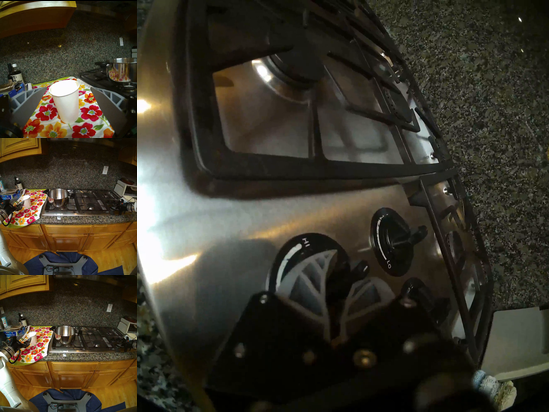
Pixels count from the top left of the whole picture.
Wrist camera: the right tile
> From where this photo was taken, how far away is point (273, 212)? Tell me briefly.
I'd estimate 122 millimeters.
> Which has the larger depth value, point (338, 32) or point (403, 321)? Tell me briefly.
Point (338, 32) is further.
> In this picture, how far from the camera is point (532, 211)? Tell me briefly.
That's 387 millimeters.
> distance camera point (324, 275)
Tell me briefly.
Roughly 94 millimeters.
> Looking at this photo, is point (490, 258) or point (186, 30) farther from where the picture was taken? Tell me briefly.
Point (490, 258) is farther.
